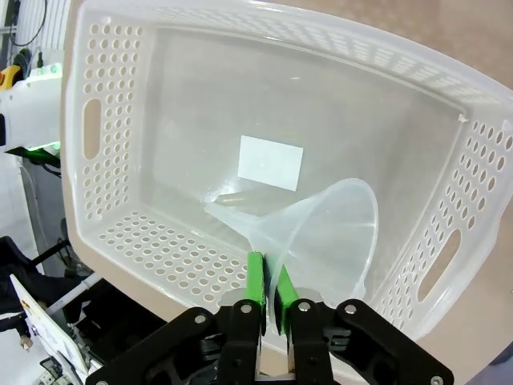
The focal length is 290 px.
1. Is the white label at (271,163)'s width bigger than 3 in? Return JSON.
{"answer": false}
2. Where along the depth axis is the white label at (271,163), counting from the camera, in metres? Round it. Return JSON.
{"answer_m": 0.23}
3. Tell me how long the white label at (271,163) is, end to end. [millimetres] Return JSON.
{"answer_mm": 50}
